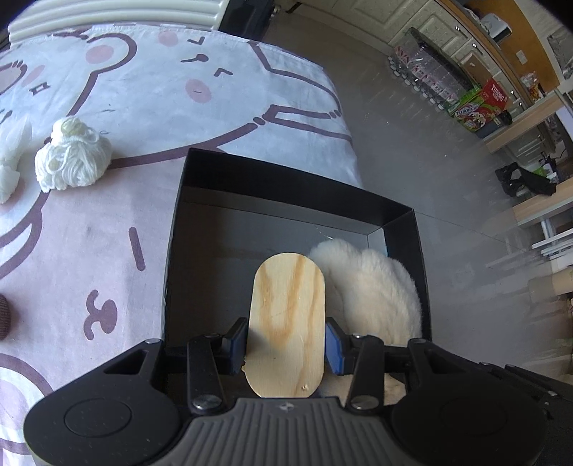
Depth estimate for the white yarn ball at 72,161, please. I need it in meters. About 0.144 meters.
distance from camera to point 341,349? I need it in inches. About 4.2 inches.
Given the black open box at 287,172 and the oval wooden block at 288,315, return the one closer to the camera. The oval wooden block.
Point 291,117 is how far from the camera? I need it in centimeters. About 29.1 centimeters.
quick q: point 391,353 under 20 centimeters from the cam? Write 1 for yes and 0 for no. 1
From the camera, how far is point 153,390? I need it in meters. About 0.060 meters.
